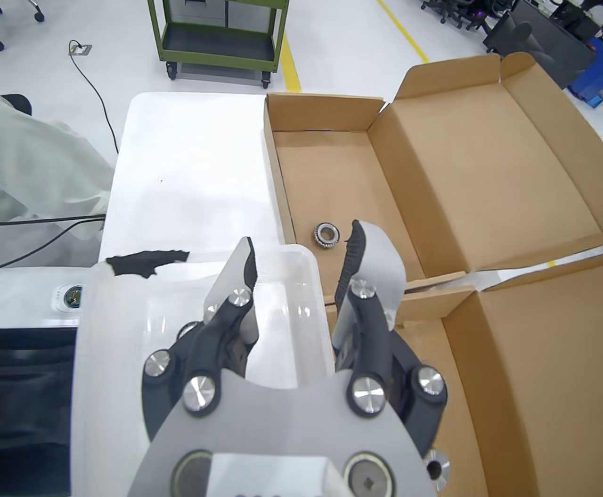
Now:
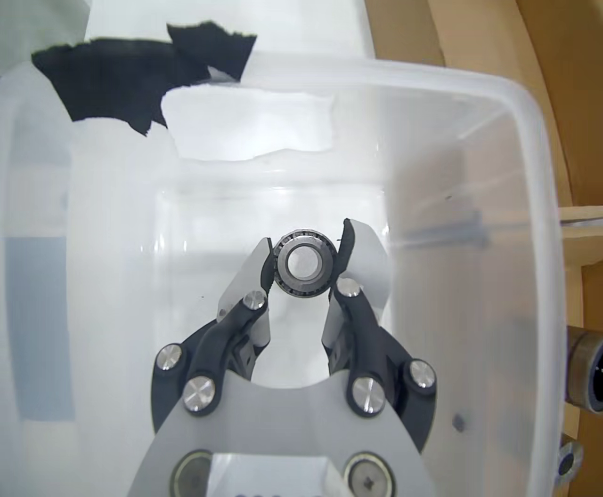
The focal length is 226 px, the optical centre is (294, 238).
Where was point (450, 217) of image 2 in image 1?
[300, 301]
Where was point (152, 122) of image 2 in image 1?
[151, 274]
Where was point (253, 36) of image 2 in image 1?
[189, 251]
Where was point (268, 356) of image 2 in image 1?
hidden
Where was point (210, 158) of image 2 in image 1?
[180, 274]
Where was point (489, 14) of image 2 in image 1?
[352, 166]
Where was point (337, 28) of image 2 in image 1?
[256, 192]
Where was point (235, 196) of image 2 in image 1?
[193, 295]
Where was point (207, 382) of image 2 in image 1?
on the gripper
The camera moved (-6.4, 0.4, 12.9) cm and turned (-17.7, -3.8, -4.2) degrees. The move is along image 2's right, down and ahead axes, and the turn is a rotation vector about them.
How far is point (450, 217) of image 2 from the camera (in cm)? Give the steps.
In image 1: (300, 301)
Lens distortion: too large to triangulate
Depth ~ 11.7 cm
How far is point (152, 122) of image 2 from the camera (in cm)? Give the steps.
In image 1: (151, 274)
Lens distortion: small
Without the rotation = (151, 274) rotated by (17.7, 3.8, 4.2) degrees = (171, 194)
Parallax in y = 194 - 122 = 72 px
Pixels from centre = 194 - 238 = -44 px
Depth = (focal length * move down - pixels from centre * move ahead) / parallax = (226 * 0.4 - (-44) * 12.9) / 72 = (90.4 - (-567.6)) / 72 = 658 / 72 = 9.1 cm
